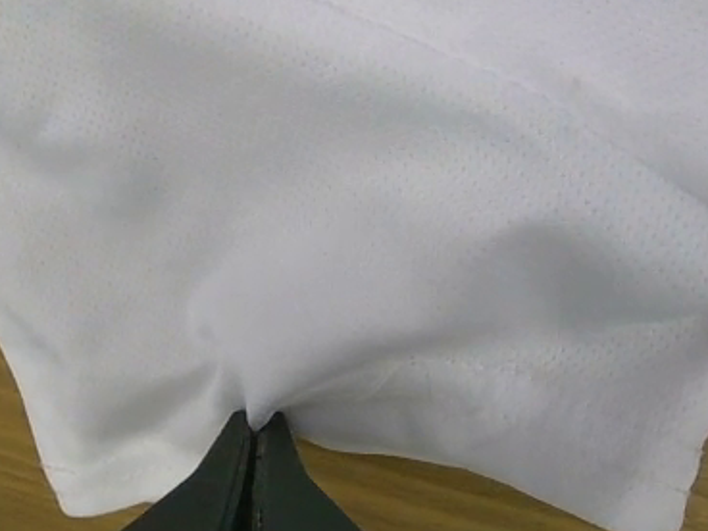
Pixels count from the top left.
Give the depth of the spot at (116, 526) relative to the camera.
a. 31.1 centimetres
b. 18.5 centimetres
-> b
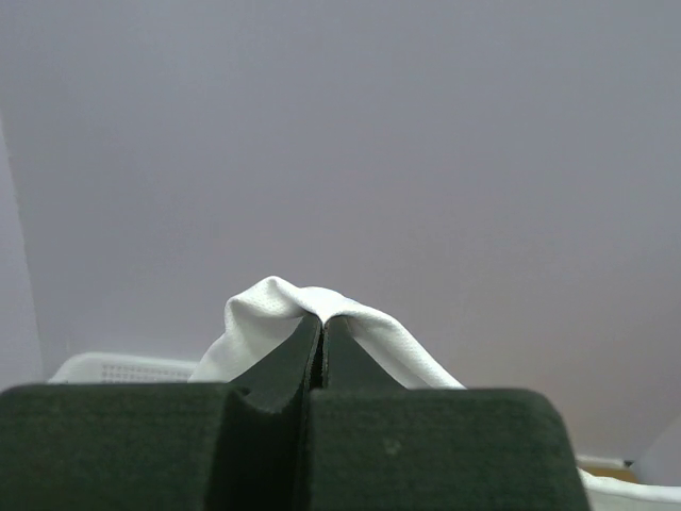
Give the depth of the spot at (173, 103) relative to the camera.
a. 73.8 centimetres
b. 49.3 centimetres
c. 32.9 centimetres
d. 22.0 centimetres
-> b
